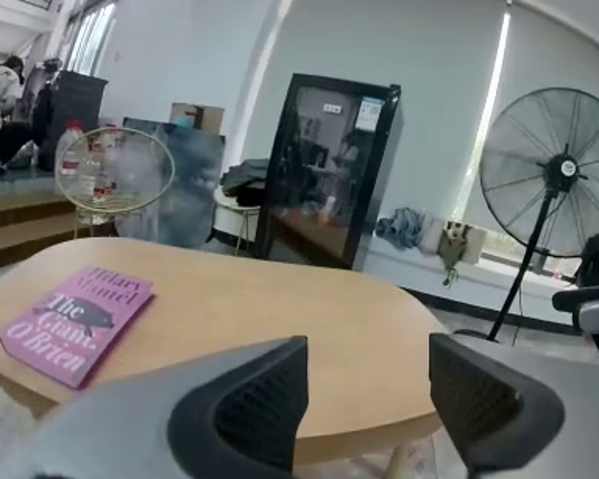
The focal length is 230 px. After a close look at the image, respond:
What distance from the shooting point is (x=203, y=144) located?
151.6cm

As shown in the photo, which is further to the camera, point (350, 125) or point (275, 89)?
point (275, 89)

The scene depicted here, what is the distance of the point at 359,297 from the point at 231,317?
1.055ft

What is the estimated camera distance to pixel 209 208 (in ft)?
5.896

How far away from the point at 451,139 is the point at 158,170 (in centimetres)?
191.0

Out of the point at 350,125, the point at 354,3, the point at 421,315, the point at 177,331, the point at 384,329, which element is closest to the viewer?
the point at 177,331

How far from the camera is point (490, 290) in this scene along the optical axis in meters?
1.265

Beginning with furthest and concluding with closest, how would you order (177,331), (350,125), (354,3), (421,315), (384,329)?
(354,3)
(350,125)
(421,315)
(384,329)
(177,331)

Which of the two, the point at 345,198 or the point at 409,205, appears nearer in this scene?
the point at 345,198

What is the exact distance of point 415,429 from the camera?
0.985 ft

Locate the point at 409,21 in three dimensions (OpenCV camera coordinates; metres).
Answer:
(0.715, -1.664, 1.220)

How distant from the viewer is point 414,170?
59.27 inches

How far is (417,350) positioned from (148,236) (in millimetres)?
1571

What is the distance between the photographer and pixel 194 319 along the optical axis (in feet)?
1.415

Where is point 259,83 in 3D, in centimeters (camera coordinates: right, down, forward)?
(-37.9, -123.6, 172.6)

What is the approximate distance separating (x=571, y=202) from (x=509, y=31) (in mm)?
1554

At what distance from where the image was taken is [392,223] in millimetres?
1456

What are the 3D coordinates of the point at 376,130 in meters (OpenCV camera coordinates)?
(0.224, -0.338, 0.649)

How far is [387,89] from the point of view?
1.991 ft

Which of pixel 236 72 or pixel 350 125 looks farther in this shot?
pixel 236 72

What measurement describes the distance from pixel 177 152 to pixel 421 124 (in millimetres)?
1617

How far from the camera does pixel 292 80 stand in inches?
29.10

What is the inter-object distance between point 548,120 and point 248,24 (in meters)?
2.093
